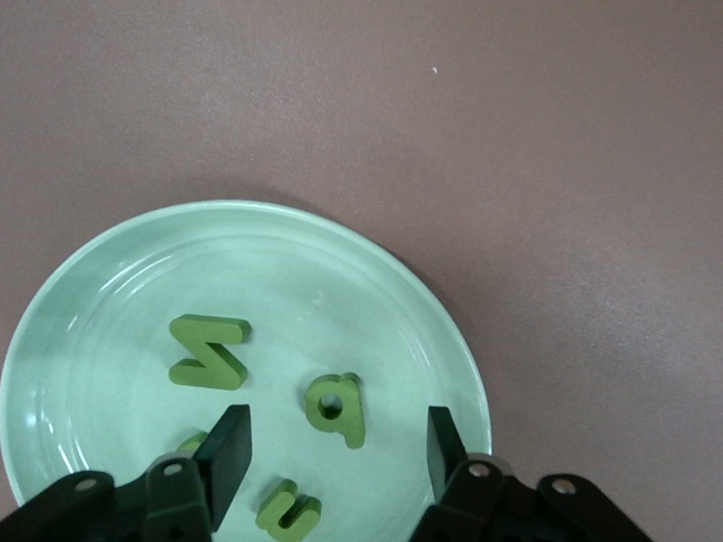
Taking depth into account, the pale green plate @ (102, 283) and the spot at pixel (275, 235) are 74 millimetres apart.
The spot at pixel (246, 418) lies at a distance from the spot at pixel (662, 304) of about 177 millimetres.
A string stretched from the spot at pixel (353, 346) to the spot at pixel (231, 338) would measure 52 millimetres.
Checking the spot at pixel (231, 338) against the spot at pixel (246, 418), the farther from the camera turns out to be the spot at pixel (231, 338).
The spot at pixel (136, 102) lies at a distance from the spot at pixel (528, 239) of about 172 millimetres.
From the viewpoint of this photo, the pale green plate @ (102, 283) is 177 millimetres away.
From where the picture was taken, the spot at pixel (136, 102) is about 179 millimetres away.
